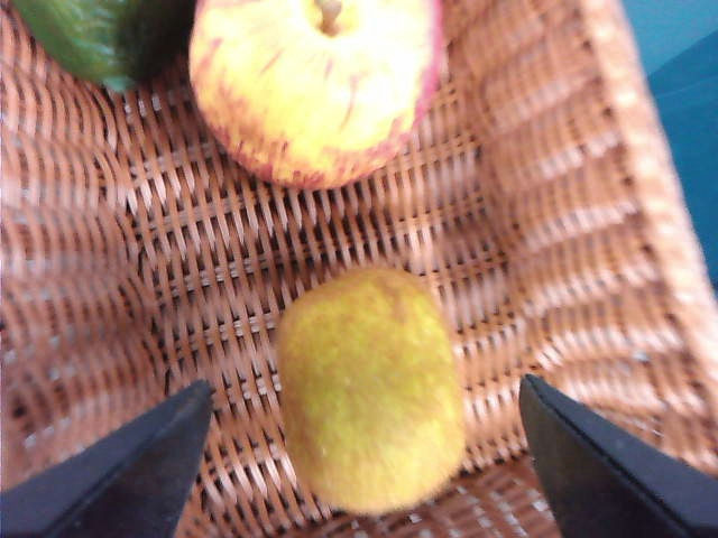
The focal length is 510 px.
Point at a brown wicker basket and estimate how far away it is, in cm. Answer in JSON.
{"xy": [562, 224], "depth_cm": 17.0}
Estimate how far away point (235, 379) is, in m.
0.180
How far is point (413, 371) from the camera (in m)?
0.142
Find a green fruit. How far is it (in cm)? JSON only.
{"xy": [100, 40], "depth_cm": 14.8}
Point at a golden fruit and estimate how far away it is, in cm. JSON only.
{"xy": [370, 387], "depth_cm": 14.0}
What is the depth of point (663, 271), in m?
0.146
